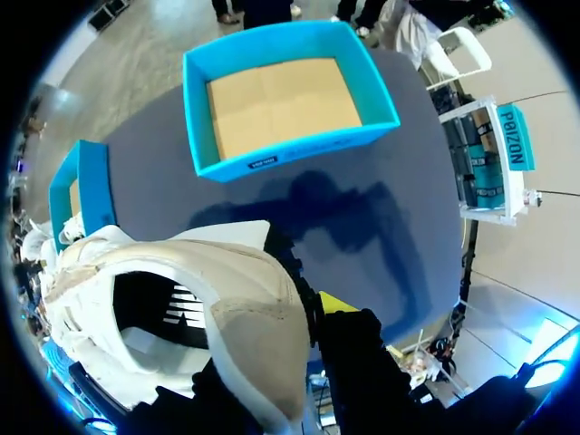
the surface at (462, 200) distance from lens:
1107 mm.
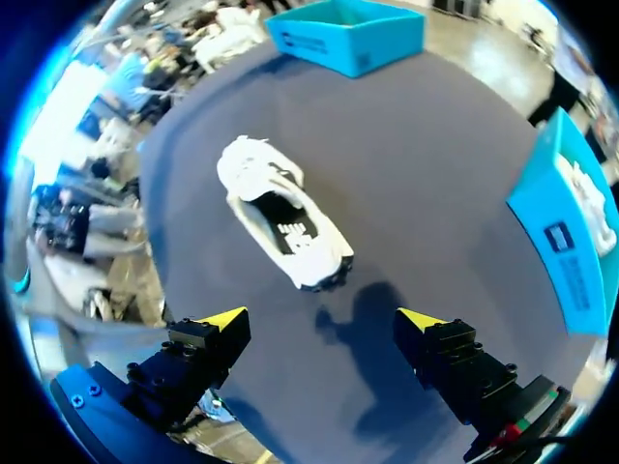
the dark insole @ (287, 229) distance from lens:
268 mm.
